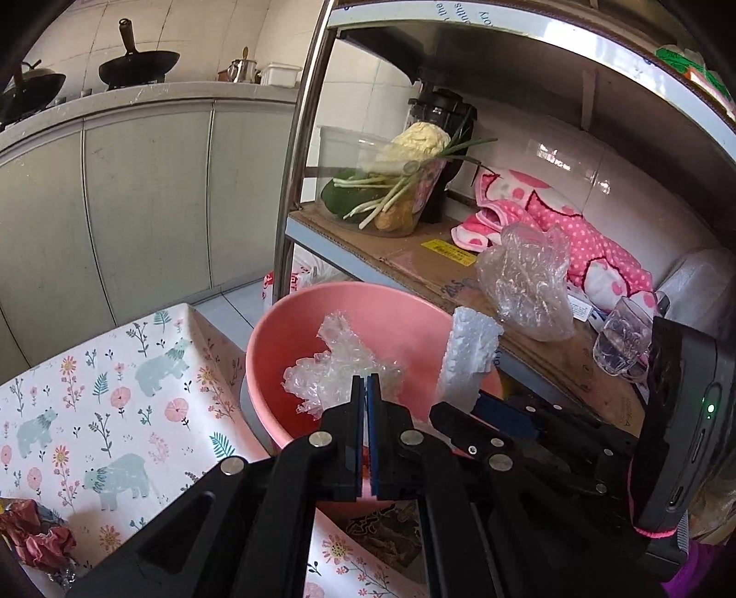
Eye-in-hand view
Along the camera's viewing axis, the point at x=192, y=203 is 707 mm out.
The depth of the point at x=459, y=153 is 429 mm.
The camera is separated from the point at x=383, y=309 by 327 mm.
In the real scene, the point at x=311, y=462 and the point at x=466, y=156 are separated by 539 mm, point to point.
